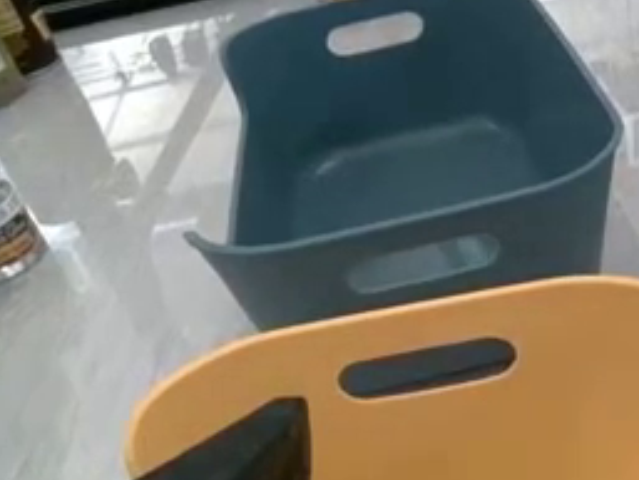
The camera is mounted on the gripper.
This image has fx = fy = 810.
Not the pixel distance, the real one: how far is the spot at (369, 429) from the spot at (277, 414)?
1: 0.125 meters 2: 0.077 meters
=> 1: 0.125 meters
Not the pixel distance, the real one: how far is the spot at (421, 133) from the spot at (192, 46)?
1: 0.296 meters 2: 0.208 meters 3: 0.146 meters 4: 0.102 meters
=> 1: 0.296 meters
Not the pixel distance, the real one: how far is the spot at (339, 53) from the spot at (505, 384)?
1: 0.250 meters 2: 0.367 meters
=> 1: 0.250 meters
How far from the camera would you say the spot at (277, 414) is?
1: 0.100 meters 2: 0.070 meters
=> 1: 0.100 meters
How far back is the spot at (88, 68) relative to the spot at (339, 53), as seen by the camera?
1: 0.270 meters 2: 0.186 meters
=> 1: 0.270 meters
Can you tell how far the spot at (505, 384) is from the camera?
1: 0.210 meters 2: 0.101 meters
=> 1: 0.210 meters
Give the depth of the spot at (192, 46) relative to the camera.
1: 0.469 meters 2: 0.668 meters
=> 2: 0.668 meters
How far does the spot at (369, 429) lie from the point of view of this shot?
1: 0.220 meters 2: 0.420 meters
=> 1: 0.220 meters
